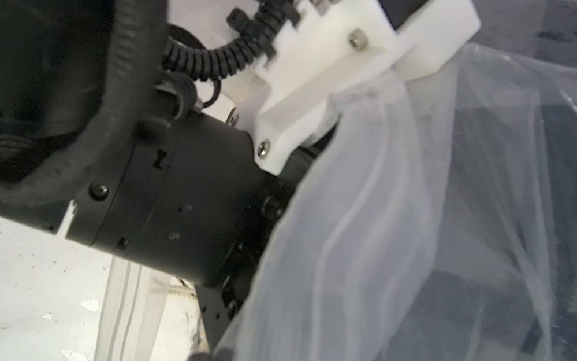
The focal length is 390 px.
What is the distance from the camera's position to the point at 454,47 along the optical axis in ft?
0.48

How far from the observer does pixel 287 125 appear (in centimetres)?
12.4

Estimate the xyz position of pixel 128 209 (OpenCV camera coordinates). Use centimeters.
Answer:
(-5.0, 0.9, 11.5)

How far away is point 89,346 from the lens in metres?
0.33

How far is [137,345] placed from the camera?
32.7cm

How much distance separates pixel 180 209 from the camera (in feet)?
0.40

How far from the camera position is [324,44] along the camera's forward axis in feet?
0.43

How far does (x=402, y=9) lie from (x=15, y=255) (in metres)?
0.39

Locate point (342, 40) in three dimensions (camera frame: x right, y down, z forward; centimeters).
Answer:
(1.7, -4.3, 13.2)

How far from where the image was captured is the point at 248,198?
0.13m

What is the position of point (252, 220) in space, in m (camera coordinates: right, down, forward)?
(-0.013, 0.012, 0.131)

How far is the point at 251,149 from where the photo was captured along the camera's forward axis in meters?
0.13

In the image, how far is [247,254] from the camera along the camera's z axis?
13.2 cm

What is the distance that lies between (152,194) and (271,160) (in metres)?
0.04
